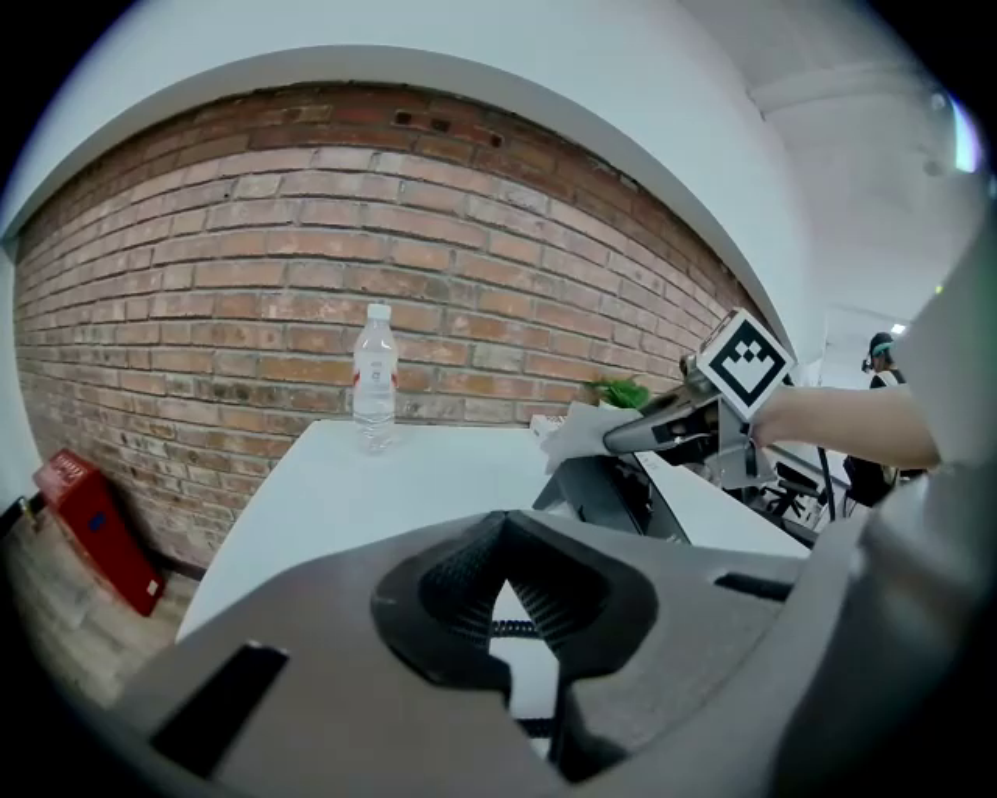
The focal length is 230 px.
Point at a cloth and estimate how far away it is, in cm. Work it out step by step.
Location: (577, 438)
Opposite edges: (550, 473), (606, 408)
Apparent size = sqrt((606 - 550)**2 + (473 - 408)**2) = 86 px
Actual size ~ 10.7 cm
Distance from the camera = focal length * actual size / apparent size = 230 * 10.7 / 86 = 28.6 cm
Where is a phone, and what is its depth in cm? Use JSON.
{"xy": [617, 485], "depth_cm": 23.0}
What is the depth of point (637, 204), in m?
0.49
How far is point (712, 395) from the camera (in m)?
0.16
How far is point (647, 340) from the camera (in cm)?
63.0
